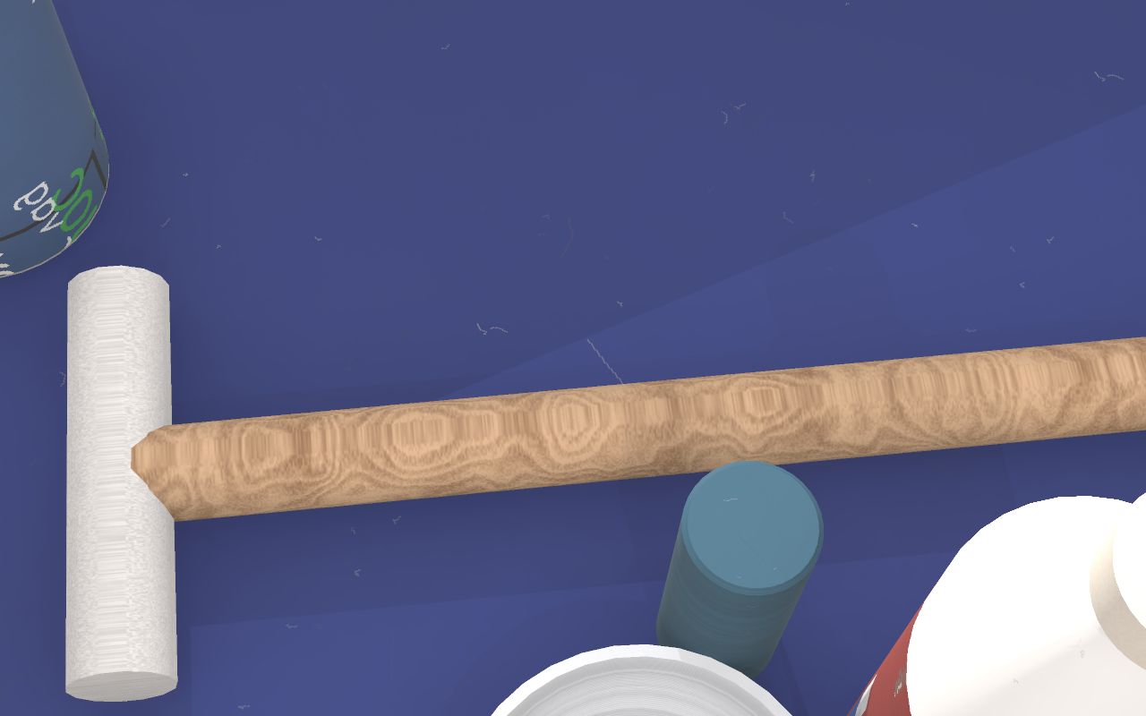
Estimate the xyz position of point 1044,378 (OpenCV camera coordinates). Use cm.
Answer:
(12.3, 0.5, 47.5)

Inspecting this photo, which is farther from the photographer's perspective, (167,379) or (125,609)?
(167,379)

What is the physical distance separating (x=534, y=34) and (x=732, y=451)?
153mm

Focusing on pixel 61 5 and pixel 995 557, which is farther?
pixel 61 5

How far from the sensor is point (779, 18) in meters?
0.552

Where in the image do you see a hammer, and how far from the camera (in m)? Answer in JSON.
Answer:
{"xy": [478, 447], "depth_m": 0.463}

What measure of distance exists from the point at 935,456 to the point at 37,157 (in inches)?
9.82

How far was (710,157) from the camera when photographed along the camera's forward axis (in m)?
0.530

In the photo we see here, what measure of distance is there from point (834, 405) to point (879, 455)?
23mm

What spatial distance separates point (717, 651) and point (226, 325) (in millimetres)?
168

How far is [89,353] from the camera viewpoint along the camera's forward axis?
1.542 ft

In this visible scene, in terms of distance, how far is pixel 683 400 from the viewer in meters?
0.469

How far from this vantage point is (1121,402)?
47.6cm

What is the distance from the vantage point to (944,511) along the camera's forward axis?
0.486 m

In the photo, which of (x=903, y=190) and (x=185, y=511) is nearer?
(x=185, y=511)

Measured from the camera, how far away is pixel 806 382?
0.473 m

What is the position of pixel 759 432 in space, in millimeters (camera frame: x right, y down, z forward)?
(48, 19, 469)

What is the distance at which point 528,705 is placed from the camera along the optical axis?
43.5 cm
